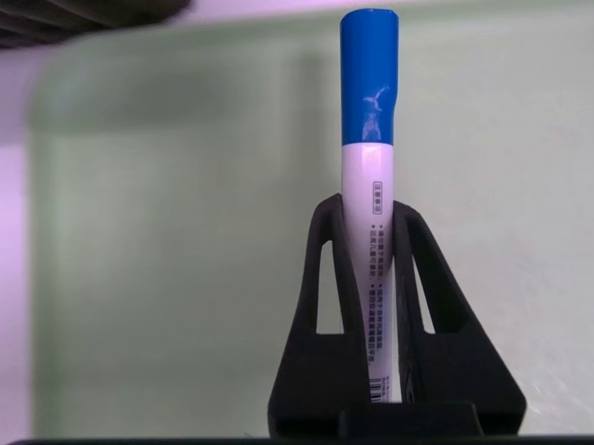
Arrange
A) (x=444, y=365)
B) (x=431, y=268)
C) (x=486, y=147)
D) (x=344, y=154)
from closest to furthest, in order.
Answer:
(x=444, y=365) → (x=431, y=268) → (x=344, y=154) → (x=486, y=147)

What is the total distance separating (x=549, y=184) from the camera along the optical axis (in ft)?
0.52

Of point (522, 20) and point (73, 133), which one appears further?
point (73, 133)

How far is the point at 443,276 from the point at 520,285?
0.07 m

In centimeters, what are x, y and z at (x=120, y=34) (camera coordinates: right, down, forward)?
(-7.7, -8.3, 18.3)

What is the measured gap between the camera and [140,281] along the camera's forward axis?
186 millimetres

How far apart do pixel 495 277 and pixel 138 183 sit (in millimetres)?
164

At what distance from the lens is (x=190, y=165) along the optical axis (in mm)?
186

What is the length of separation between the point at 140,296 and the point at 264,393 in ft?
0.23

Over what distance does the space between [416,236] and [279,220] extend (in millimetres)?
67

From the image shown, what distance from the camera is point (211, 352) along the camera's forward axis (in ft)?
0.58

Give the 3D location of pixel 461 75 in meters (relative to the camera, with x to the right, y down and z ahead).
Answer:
(0.073, -0.065, 0.169)

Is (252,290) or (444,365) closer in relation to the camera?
(444,365)

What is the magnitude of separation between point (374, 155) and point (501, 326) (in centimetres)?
9.2

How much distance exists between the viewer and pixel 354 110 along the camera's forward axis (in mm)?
132

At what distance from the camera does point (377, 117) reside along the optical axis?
0.13 m

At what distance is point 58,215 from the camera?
19.5cm

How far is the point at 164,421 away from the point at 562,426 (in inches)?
6.63

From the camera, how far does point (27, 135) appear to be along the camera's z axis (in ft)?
0.67

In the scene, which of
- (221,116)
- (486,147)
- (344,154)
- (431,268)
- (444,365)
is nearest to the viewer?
(444,365)

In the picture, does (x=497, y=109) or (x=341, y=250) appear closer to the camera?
(x=341, y=250)

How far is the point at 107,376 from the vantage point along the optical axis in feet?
0.61

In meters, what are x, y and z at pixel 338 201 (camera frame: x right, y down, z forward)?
(0.015, -0.008, 0.143)
